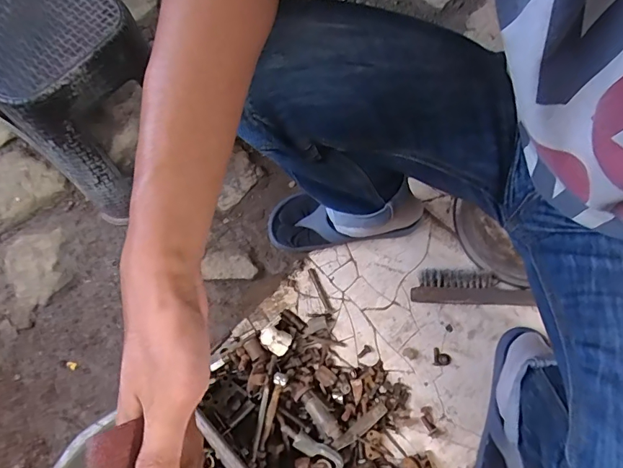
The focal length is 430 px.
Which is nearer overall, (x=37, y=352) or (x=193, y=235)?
(x=193, y=235)

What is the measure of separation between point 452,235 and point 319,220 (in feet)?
0.749

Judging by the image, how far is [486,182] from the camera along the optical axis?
0.459m

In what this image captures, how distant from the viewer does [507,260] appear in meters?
0.628

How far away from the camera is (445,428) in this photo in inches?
25.02

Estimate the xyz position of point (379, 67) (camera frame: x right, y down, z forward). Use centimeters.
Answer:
(5.4, -13.1, 33.6)

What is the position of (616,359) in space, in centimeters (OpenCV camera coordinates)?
(22.3, 9.1, 31.2)

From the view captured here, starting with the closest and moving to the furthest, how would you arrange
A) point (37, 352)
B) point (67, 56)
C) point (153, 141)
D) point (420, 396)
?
1. point (153, 141)
2. point (67, 56)
3. point (420, 396)
4. point (37, 352)

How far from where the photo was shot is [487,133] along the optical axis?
0.424 m

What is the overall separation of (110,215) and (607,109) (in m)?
0.705

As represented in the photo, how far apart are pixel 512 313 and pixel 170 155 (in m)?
0.608

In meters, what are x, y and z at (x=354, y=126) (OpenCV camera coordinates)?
(0.036, -0.089, 0.355)

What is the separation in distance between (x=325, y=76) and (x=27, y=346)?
0.701 meters

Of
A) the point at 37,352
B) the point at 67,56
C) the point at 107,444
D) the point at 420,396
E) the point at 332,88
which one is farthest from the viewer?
the point at 37,352

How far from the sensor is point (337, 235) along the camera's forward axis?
0.691m

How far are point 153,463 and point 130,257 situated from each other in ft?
0.340

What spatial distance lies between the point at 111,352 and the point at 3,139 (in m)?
0.479

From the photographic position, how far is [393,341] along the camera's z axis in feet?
2.229

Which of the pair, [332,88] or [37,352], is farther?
[37,352]

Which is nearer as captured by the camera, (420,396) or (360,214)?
(360,214)

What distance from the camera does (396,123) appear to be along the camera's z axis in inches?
14.70

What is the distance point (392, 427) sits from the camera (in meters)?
0.639

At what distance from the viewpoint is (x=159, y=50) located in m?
0.252
